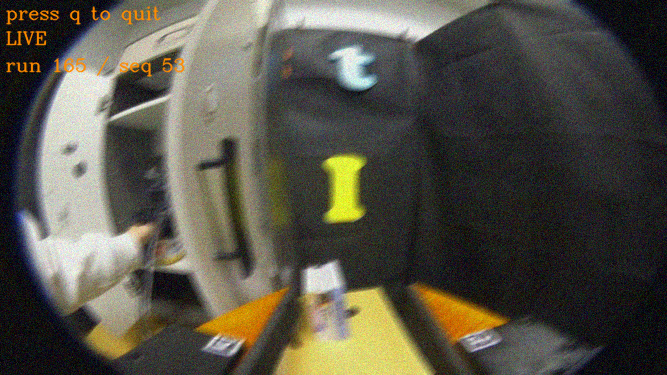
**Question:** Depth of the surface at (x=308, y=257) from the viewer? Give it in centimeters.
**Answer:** 98.7

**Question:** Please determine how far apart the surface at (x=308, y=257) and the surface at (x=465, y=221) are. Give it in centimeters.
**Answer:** 71.0

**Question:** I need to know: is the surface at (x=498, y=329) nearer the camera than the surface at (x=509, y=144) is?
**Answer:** Yes.

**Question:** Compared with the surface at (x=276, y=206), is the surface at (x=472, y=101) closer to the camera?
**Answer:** No.

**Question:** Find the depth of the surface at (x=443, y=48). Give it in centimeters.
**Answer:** 73.1

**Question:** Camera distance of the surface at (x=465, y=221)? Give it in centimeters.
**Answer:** 73.8

